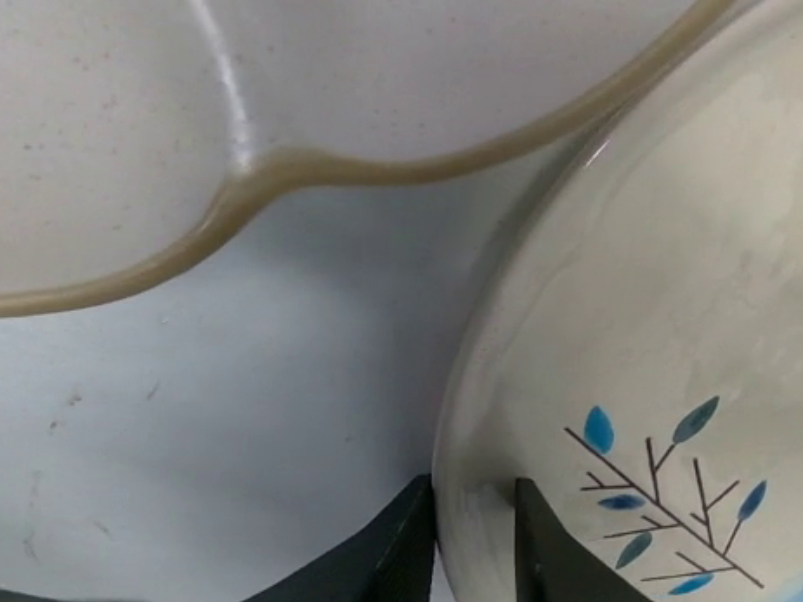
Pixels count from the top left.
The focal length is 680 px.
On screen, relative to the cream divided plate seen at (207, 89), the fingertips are lower.
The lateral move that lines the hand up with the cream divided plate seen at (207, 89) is 3.6 cm to the left.
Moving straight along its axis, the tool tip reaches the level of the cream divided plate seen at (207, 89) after 1.4 cm.
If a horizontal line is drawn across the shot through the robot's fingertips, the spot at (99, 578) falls below it.
